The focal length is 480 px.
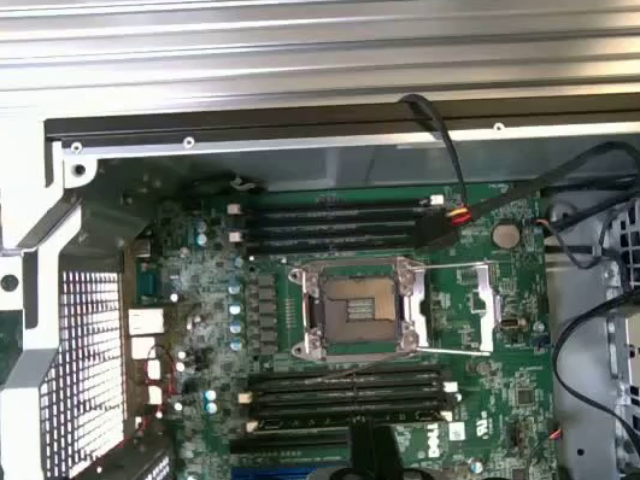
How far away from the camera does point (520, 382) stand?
13.52 inches

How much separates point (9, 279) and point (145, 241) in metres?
0.114

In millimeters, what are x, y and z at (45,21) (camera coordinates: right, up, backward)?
(-223, 178, -398)

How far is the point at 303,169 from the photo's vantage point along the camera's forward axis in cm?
31.2

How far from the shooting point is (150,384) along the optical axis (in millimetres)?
337

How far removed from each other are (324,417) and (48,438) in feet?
0.602

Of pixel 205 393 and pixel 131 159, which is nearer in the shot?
pixel 131 159

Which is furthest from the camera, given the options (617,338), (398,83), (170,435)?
(398,83)

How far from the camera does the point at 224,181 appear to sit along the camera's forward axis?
1.067 ft

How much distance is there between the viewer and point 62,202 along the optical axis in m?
0.217

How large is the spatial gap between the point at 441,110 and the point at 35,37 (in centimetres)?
35.8

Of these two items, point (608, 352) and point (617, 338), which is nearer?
point (617, 338)

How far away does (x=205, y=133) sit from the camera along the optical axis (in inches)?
8.35

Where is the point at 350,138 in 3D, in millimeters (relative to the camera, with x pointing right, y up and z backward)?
(13, 45, -210)

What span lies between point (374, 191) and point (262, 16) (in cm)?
17.2

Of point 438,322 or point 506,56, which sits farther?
point 506,56

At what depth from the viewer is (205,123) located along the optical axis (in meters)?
0.212

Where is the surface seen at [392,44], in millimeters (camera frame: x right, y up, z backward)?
(58, 158, -387)

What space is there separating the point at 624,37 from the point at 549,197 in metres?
0.148

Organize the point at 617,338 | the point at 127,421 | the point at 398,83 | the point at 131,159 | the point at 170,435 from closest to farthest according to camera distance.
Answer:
the point at 131,159, the point at 617,338, the point at 127,421, the point at 170,435, the point at 398,83

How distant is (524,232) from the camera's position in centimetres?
35.3

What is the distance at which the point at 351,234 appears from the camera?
35.5 centimetres

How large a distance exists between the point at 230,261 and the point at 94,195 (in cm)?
13.3
